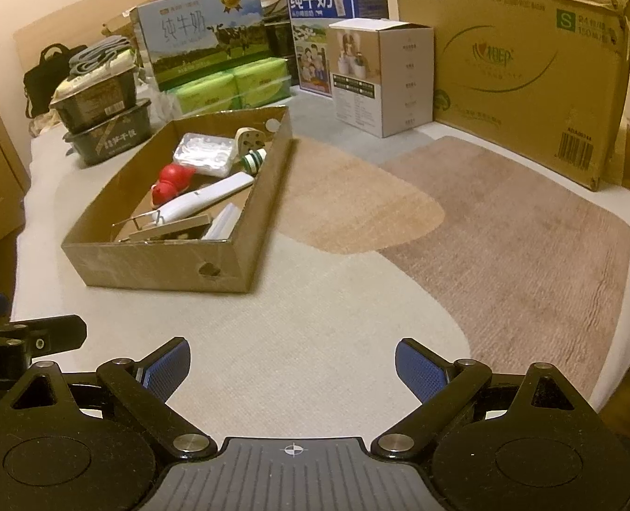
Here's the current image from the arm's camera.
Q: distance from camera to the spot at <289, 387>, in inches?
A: Depth: 10.0 in.
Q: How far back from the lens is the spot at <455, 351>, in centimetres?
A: 26.3 cm.
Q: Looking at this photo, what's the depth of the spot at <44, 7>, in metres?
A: About 0.940 m.
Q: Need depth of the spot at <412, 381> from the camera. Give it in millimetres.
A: Around 113 mm.
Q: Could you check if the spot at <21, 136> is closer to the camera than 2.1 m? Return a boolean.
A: true
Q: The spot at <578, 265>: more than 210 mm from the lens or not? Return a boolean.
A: true
